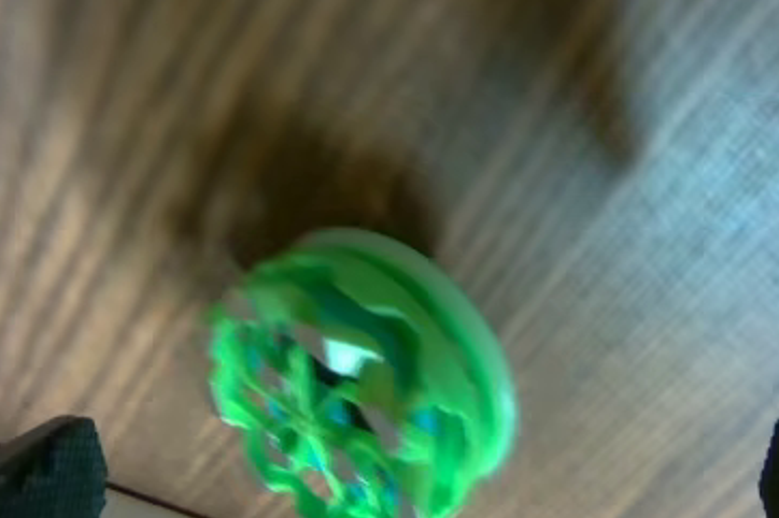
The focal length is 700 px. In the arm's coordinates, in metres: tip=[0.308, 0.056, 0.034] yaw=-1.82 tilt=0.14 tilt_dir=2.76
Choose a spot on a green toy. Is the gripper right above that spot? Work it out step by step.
Green toy: pixel (364, 390)
Going straight down, the gripper lands at: (421, 440)
Error right in the picture ≈ -0.008 m
Error up in the picture ≈ 0.004 m
Picture right, in the arm's axes = (cos(yaw), sin(yaw)) = (cos(-1.82), sin(-1.82)) = (-0.247, -0.969)
Picture up, in the arm's axes = (-sin(yaw), cos(yaw)) = (0.969, -0.247)
Move = error right × picture right + error up × picture up = -0.008 × (-0.247, -0.969) + 0.004 × (0.969, -0.247) = (0.006, 0.007) m
Target = tip + move = (0.308, 0.056) + (0.006, 0.007) = (0.314, 0.063) m
Length of the move = √(0.006² + 0.007²) = 0.009 m
Lined up (within 0.02 m)? 0.009 < 0.02, so yes
